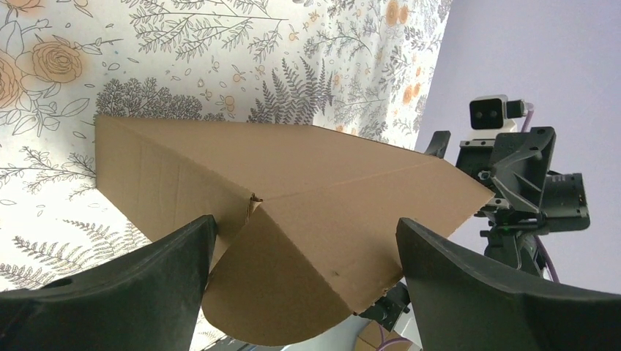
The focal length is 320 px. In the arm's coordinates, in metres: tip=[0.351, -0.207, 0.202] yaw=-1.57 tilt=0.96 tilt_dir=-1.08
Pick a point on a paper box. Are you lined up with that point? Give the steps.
Paper box: at (307, 189)
Going straight down, the gripper lands at: (307, 218)
Gap right in the image ≈ 0.007 m
Gap up in the image ≈ 0.011 m
Image right, in the arm's axes = (cos(yaw), sin(yaw)) = (cos(-1.57), sin(-1.57)) = (0.001, -1.000)
Image up, in the arm's axes = (-sin(yaw), cos(yaw)) = (1.000, 0.001)
Move = gap right × image right + gap up × image up = 0.007 × (0.001, -1.000) + 0.011 × (1.000, 0.001) = (0.011, -0.007) m
New position = tip + move = (0.351, -0.207) + (0.011, -0.007) = (0.362, -0.214) m
Length of the move = √(0.011² + (-0.007)²) = 0.013 m
Lined up (within 0.02 m)? 0.013 < 0.02, so yes
